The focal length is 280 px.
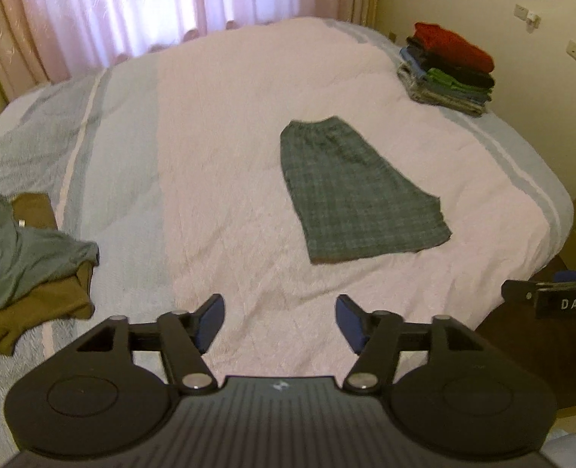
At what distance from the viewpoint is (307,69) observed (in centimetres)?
85.7

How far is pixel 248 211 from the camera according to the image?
0.521m

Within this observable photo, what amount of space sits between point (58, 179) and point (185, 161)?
381mm

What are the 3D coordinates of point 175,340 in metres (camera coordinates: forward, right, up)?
(0.078, -0.035, -0.033)

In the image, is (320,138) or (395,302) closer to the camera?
(395,302)

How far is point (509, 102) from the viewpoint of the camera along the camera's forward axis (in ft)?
3.926

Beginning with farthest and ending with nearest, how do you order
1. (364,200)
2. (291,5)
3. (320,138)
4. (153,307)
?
1. (291,5)
2. (320,138)
3. (364,200)
4. (153,307)

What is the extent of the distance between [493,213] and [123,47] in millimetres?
2058

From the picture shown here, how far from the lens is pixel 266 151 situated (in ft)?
2.026

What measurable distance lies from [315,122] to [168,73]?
0.651m

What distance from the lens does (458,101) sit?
2.469 feet

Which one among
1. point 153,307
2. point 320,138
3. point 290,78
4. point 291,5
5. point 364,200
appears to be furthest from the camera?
point 291,5

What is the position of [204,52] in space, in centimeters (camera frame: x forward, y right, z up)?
(95.5, -34.6, 75.6)

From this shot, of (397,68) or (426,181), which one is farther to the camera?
(397,68)

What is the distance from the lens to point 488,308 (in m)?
0.408

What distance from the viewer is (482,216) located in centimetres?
52.2

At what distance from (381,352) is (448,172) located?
66.2cm

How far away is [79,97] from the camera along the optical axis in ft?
2.546

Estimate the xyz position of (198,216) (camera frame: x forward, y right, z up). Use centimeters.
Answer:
(51.5, -17.0, 3.3)

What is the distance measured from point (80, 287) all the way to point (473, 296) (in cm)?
70.7

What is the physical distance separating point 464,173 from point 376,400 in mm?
717

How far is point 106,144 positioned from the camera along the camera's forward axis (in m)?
0.655
